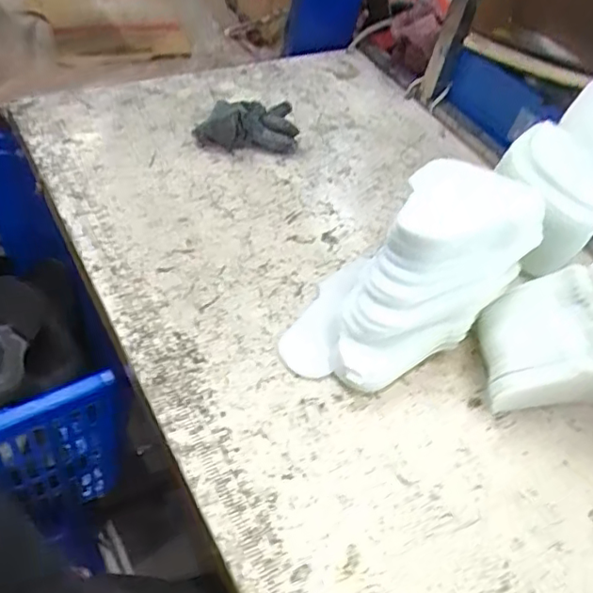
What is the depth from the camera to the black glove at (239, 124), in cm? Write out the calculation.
Edges: (192, 130), (299, 131)
Physical span across the line of sight ≈ 12.9 cm
Span in pixels = √((299 - 192)² + (131 - 130)²) = 107 px
Focal length ≈ 590 px
Depth = focal length × physical span / span in pixels = 590 × 12.9 / 107 = 71.1 cm
